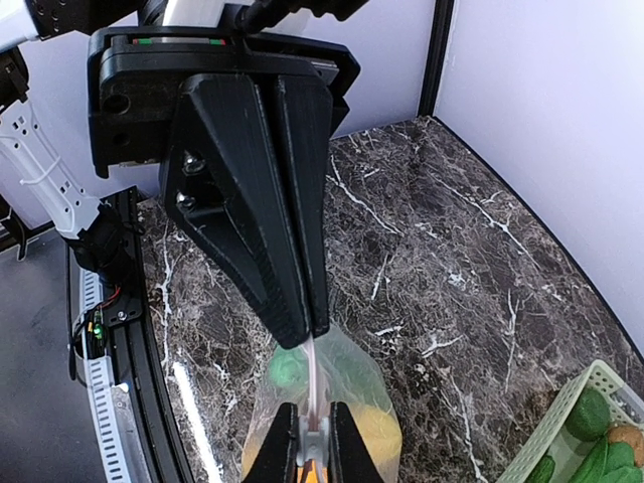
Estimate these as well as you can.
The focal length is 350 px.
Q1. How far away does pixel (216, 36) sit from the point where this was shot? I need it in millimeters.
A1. 95

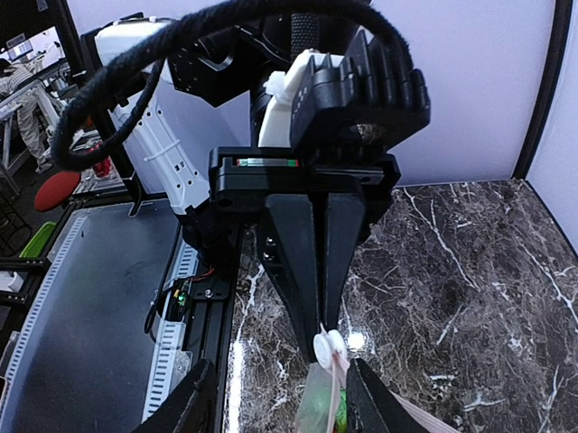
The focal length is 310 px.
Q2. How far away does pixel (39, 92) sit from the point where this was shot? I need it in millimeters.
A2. 847

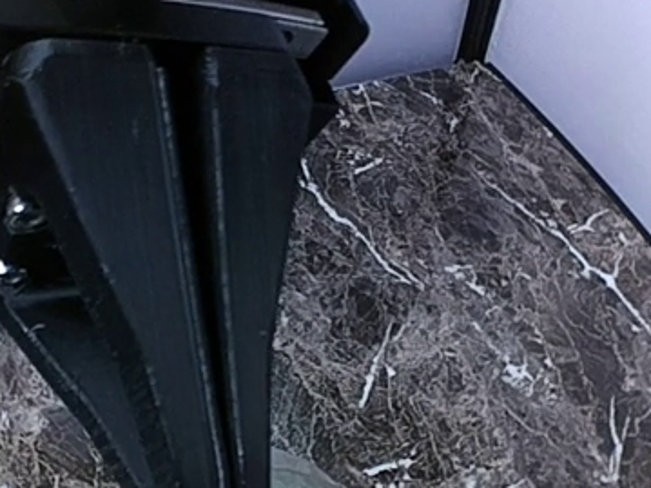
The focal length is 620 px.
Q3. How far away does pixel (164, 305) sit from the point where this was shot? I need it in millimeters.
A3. 79

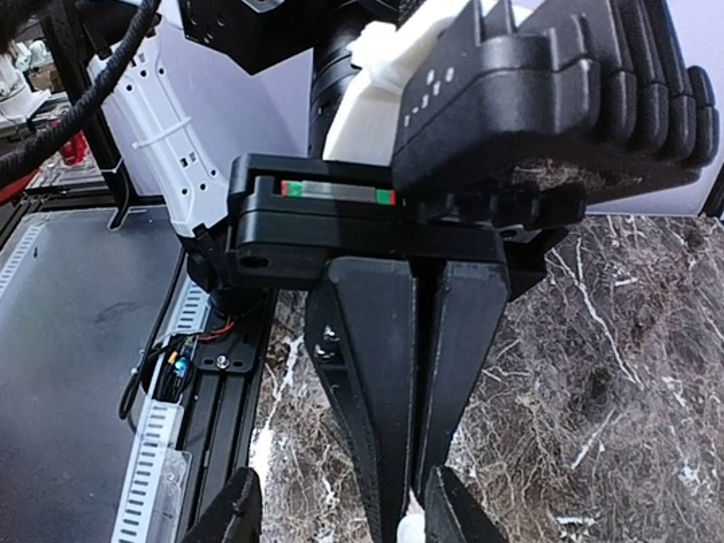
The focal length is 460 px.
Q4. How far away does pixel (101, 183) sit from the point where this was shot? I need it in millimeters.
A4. 730

